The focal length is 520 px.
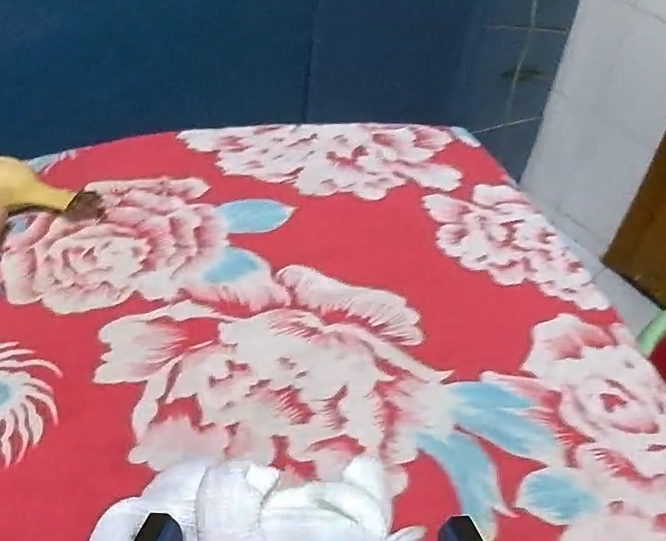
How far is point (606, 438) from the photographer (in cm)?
18.7

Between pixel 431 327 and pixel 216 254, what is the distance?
105 mm

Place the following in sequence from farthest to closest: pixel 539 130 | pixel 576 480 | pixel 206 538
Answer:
pixel 539 130
pixel 576 480
pixel 206 538

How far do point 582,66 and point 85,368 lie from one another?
1.26m

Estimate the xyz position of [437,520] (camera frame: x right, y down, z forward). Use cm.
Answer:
(3.6, 8.1, 15.6)

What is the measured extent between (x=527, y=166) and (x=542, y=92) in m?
0.24

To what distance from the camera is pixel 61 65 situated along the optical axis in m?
0.44

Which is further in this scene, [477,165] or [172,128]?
[172,128]

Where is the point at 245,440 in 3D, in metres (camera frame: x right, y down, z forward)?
(-0.030, 0.058, 0.171)

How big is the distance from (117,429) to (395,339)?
116 millimetres

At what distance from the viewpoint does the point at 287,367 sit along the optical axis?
0.649ft

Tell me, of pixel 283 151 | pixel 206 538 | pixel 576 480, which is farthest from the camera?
pixel 283 151

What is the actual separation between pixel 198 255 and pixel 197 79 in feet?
1.28

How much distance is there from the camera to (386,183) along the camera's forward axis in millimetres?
313

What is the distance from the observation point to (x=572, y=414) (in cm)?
19.6

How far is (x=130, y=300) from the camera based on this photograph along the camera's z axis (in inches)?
8.59

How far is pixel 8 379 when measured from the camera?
0.588 feet

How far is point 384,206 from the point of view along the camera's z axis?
29.2cm

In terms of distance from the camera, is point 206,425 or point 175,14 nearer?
point 206,425

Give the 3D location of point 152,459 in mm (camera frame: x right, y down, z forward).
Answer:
(-62, 62, 162)

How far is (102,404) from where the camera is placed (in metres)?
0.18

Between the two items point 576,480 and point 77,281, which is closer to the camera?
point 576,480

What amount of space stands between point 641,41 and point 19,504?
1.29 metres
